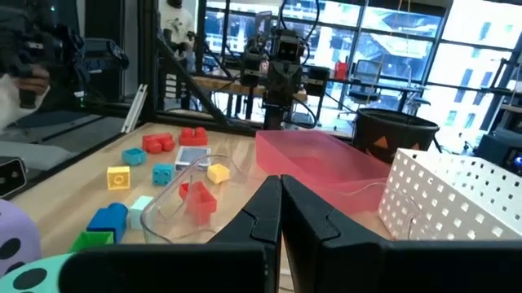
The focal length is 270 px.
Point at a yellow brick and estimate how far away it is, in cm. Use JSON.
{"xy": [118, 173], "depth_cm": 42.2}
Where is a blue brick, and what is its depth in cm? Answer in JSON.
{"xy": [164, 169], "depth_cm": 44.8}
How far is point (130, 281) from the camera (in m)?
0.037
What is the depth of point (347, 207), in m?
0.436
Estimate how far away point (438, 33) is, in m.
3.596
